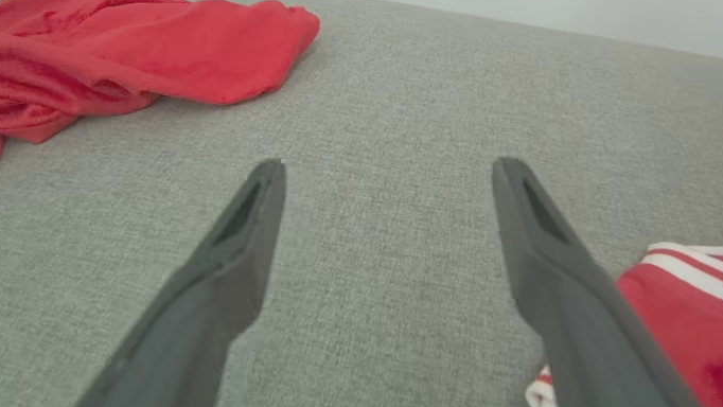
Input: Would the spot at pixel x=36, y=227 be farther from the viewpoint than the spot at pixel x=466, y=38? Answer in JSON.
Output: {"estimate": false}
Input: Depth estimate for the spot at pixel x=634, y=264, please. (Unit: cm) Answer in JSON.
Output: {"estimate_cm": 21.2}
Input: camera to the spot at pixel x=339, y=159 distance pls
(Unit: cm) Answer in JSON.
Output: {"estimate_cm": 25.2}
